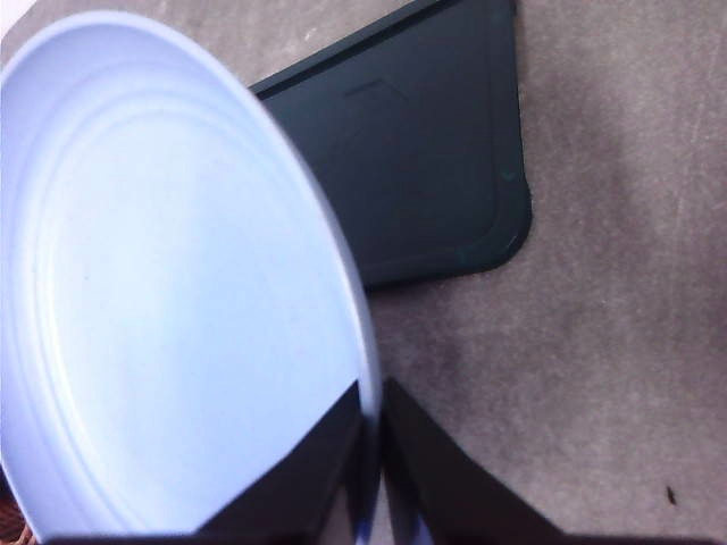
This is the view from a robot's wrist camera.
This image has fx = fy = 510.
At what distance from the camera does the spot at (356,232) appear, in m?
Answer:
0.274
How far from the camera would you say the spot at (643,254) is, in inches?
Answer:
7.6
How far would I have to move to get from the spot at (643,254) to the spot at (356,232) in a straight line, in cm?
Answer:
13.7
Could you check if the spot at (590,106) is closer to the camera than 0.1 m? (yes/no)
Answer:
no
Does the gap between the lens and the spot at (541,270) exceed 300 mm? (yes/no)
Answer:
no
